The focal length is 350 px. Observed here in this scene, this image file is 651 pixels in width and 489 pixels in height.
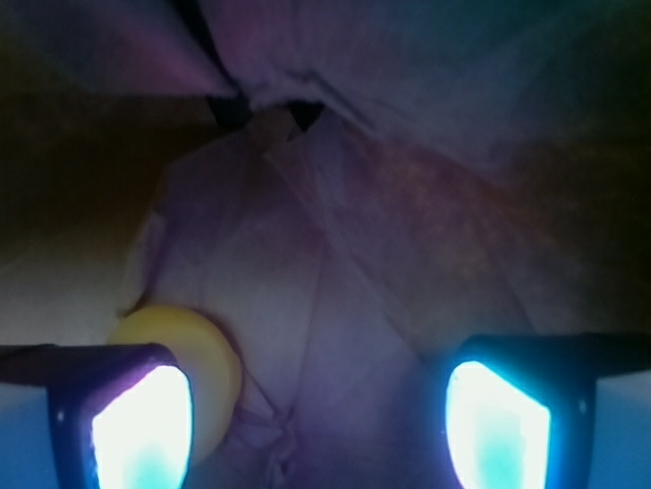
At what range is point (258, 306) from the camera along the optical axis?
0.092 meters

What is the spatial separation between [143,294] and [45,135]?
1.94 inches

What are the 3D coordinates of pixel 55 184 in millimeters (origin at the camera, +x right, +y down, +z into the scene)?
(-72, -16, 86)

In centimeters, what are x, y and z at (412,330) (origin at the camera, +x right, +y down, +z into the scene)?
(2.4, 2.4, 9.6)

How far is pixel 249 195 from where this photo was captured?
96mm

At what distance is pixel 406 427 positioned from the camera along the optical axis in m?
0.091

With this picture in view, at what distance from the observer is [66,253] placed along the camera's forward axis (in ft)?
0.279

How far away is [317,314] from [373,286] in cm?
1.7

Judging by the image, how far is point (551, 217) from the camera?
0.309 feet

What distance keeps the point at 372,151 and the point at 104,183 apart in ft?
0.239

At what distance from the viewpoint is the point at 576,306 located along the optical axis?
0.094 metres

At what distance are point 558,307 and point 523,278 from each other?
1.3 cm

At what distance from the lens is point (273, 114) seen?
9.4 cm

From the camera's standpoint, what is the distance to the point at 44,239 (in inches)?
3.33

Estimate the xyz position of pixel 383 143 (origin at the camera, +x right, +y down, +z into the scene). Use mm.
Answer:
(15, -27, 93)

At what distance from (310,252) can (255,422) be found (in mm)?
46

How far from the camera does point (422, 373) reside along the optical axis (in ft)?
0.313

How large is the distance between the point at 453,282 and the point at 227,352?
2.42 inches
